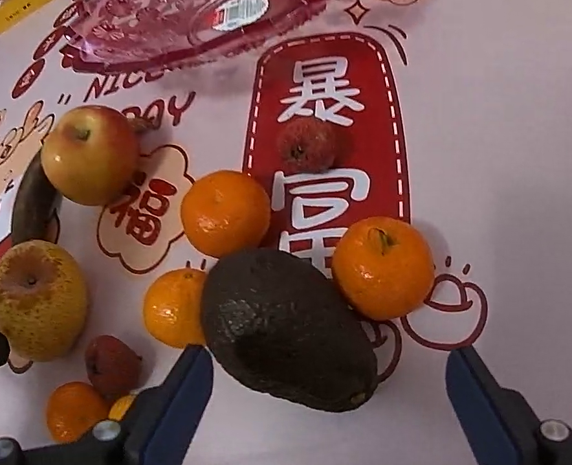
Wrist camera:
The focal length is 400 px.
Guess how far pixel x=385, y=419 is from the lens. 16.0 cm
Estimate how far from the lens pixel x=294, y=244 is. 20.7 cm
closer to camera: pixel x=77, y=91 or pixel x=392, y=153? pixel x=392, y=153
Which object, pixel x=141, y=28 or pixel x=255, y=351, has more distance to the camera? pixel x=141, y=28
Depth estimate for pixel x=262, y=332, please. 14.2 cm
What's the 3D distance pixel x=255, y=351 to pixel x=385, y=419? 7.1 cm
